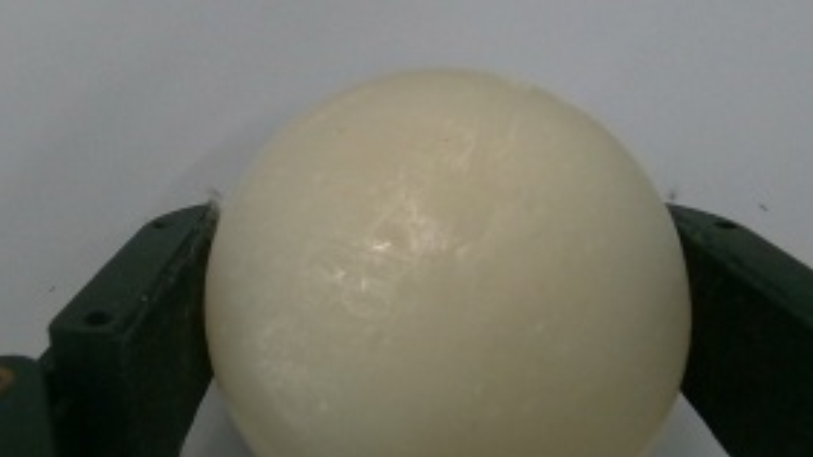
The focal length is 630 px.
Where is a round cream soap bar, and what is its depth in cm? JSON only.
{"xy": [449, 305], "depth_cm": 6.9}
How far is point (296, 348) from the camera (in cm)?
7.1
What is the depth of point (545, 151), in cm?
7.6
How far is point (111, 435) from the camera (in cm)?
6.7
